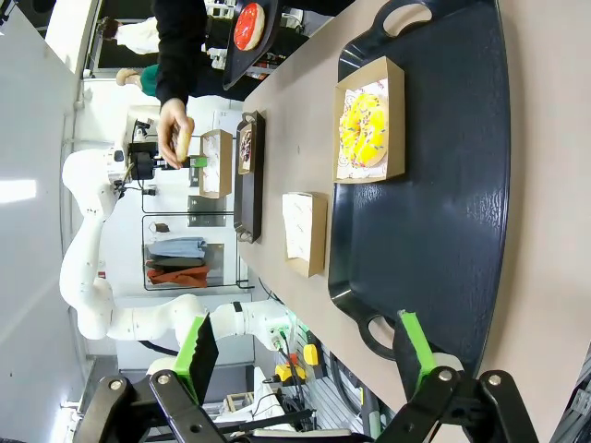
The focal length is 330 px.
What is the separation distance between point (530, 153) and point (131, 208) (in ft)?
15.32

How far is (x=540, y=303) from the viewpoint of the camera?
21.3cm

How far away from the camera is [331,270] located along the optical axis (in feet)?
1.62

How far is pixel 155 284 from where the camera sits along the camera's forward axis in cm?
429.8

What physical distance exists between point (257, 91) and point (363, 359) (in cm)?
88.6

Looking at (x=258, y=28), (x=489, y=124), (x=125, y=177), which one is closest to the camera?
(x=489, y=124)

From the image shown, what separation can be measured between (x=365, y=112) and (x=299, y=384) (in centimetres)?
90.7

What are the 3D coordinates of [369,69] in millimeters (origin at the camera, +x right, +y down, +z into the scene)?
(90, -196, 373)

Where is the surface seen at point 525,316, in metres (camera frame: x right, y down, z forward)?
(0.190, 0.072, 0.225)

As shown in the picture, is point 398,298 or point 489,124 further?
point 398,298

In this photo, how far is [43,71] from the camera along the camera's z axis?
2.62 metres

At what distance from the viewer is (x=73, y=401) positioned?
125.28 inches

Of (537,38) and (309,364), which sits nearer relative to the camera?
(537,38)

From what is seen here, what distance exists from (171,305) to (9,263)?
96.38 inches

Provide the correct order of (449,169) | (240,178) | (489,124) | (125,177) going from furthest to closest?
(240,178) → (125,177) → (449,169) → (489,124)

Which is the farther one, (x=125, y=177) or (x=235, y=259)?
(x=235, y=259)

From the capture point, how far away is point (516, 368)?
8.95 inches

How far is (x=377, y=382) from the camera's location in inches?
16.73

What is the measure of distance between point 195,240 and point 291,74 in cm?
399.1

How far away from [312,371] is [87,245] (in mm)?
744

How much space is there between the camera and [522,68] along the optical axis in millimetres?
215

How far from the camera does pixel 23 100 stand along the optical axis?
2.28 metres

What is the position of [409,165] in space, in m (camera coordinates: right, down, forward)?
(0.129, -0.073, 0.363)
